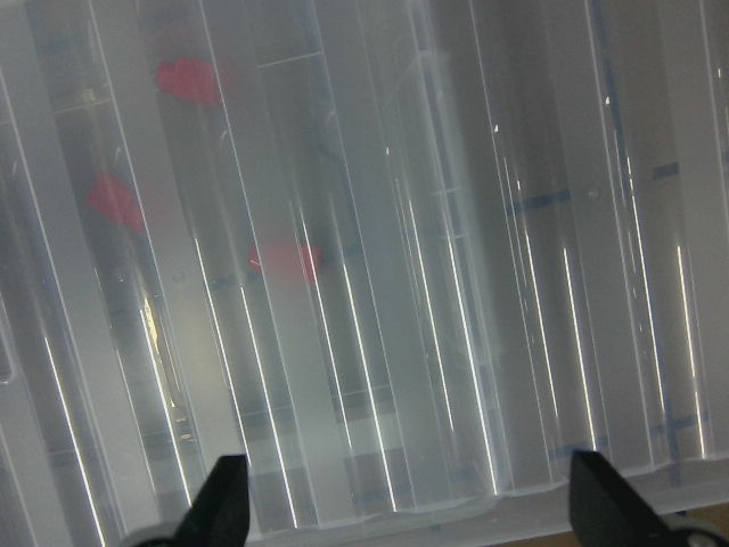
- pixel x=512, y=70 vs pixel x=196, y=491 depth delta: 4.2 inches.
- camera depth of pixel x=493, y=165: 18.7 inches.
- pixel x=640, y=50 / pixel x=493, y=165 distance: 6.4 inches.
- pixel x=586, y=123 distance from viewpoint: 18.6 inches.
